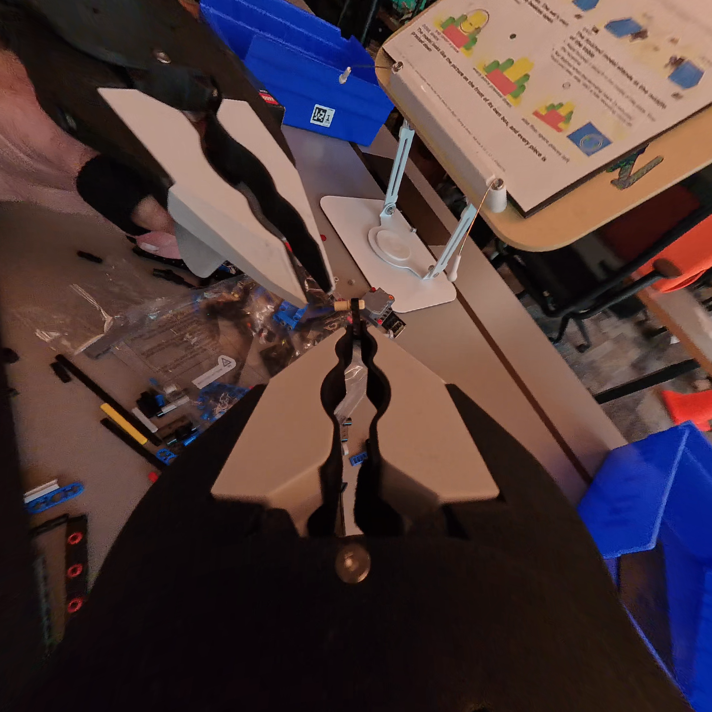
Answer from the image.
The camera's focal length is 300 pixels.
### Point (591, 287) is how far from the wooden board at pixel (575, 212)? Answer in a sentence.
The actual distance between the wooden board at pixel (575, 212) and point (591, 287) is close to 1178mm.

### Going by depth from the camera, is the wooden board at pixel (575, 212) the nearer one relative to point (591, 287)? (yes/no)
Yes.

### Camera distance of point (500, 272)? Answer in a sentence.
Point (500, 272) has a depth from the camera of 2461mm.

### Point (352, 112): less than 300mm from camera? (yes/no)
No.

### How far into the scene is point (324, 438), counting from the camera? Answer in a sentence.
The depth of point (324, 438) is 76mm.

### Which one is farther, camera-wise: point (590, 348) or point (661, 563)? Answer in a sentence.
Of the pair point (590, 348) and point (661, 563), the one farther out is point (590, 348).

### distance from camera to point (45, 292)? Answer in a sentence.
Relative to the camera, point (45, 292) sits at a depth of 231mm.

